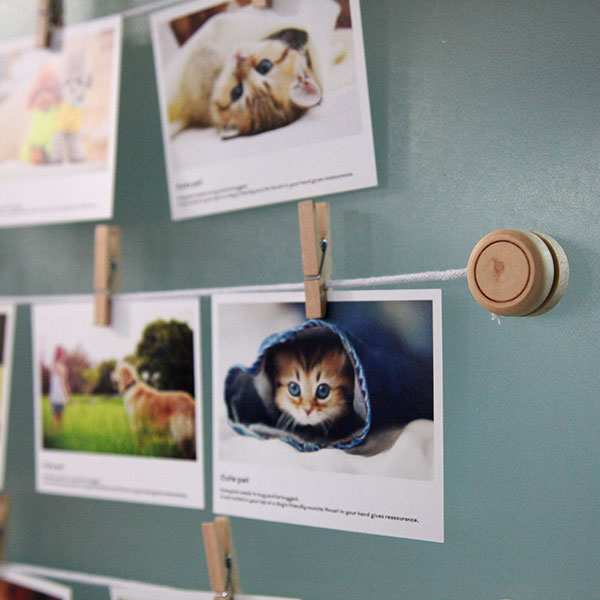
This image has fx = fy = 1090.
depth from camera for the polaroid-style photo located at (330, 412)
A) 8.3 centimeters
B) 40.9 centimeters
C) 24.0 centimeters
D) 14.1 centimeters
B
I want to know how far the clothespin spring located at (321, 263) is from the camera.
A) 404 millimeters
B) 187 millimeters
A
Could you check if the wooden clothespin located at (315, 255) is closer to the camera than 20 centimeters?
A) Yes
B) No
B
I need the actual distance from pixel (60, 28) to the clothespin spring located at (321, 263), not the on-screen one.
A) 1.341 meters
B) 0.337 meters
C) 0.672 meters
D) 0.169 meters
D
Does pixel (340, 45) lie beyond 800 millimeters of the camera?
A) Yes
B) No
B
